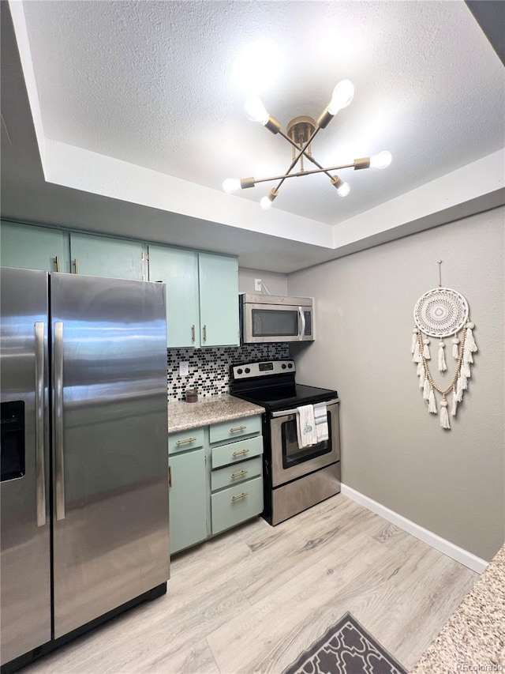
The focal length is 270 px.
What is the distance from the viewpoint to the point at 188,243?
207 cm

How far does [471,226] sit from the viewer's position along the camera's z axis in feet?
5.61

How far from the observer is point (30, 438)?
1.17 m

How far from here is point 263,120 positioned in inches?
37.1

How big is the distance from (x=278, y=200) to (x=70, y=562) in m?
2.36

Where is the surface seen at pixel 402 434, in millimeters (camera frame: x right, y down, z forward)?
(1163, 757, 2084)

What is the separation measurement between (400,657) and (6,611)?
1752 mm

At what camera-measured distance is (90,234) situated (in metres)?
1.76

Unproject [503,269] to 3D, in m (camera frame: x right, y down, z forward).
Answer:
(1.48, -0.40, 1.59)

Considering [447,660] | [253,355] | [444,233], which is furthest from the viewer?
[253,355]

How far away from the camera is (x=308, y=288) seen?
293 centimetres

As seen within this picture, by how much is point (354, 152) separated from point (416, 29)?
55 centimetres

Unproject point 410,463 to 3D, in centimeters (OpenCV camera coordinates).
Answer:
(120, 95, 204)

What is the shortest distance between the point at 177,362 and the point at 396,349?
183cm

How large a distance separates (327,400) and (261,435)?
2.44 feet

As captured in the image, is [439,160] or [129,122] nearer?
[129,122]

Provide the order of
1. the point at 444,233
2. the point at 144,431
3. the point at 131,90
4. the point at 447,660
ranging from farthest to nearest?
the point at 444,233, the point at 144,431, the point at 131,90, the point at 447,660

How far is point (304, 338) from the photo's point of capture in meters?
2.75

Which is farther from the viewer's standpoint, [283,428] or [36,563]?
[283,428]

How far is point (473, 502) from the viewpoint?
67.7 inches

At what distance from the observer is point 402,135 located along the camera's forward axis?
4.32 feet

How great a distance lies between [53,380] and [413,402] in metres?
2.27
